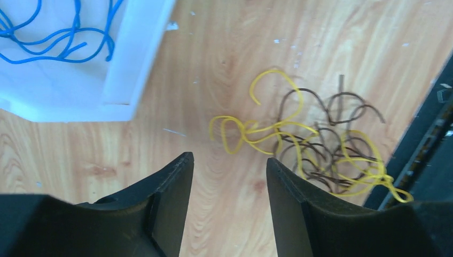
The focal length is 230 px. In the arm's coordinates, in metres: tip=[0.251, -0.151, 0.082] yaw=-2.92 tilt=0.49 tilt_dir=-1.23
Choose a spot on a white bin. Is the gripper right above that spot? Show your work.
White bin: at (54, 91)
Going straight down, the gripper lands at: (235, 121)
Offset right in the picture ≈ -0.118 m
Offset up in the picture ≈ 0.039 m
Picture right, in the arm's axes = (cos(yaw), sin(yaw)) = (cos(-2.92), sin(-2.92)) = (-0.976, -0.220)
Picture up, in the arm's axes = (-sin(yaw), cos(yaw)) = (0.220, -0.976)
Move = offset right * picture right + offset up * picture up = -0.118 * (-0.976, -0.220) + 0.039 * (0.220, -0.976) = (0.124, -0.012) m
Target = tip + move = (0.251, -0.151) + (0.124, -0.012) = (0.375, -0.163) m
Length of the move = sqrt(0.124^2 + (-0.012)^2) = 0.125 m
Lined up (within 0.02 m)? 0.125 >= 0.02, so no
